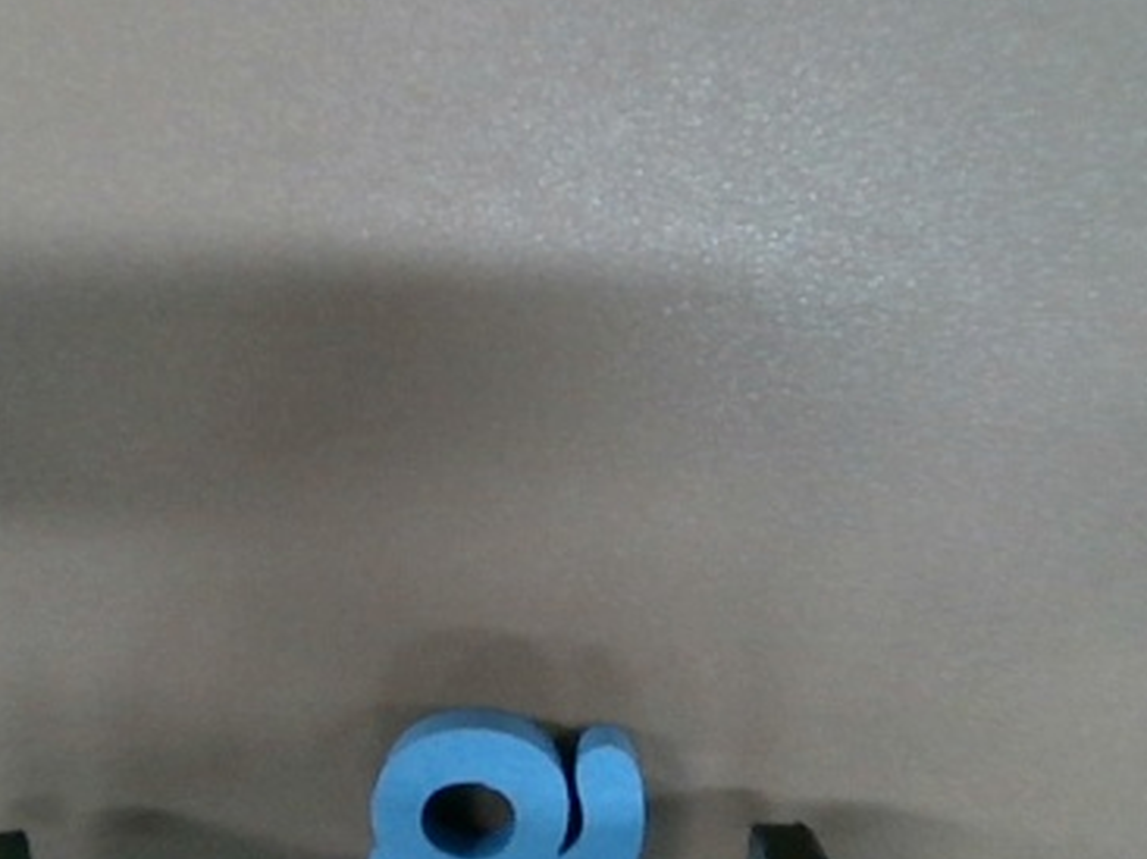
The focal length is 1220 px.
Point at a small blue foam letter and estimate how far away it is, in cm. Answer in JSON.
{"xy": [490, 832], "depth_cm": 15.1}
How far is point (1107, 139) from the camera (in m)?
0.142
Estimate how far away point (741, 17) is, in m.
0.141
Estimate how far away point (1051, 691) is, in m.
0.148
